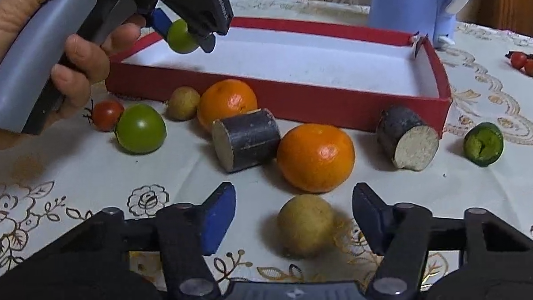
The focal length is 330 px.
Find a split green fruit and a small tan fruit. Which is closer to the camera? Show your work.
Split green fruit: pixel (482, 144), depth ≈ 21.4 cm
Small tan fruit: pixel (305, 230), depth ≈ 14.2 cm
Depths: 14.2 < 21.4
Closer: small tan fruit
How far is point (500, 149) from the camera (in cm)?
20.6
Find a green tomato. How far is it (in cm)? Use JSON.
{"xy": [140, 129], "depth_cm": 20.2}
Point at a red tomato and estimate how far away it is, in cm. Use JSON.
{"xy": [107, 114], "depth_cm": 22.7}
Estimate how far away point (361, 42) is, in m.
0.40
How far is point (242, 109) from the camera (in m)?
0.22
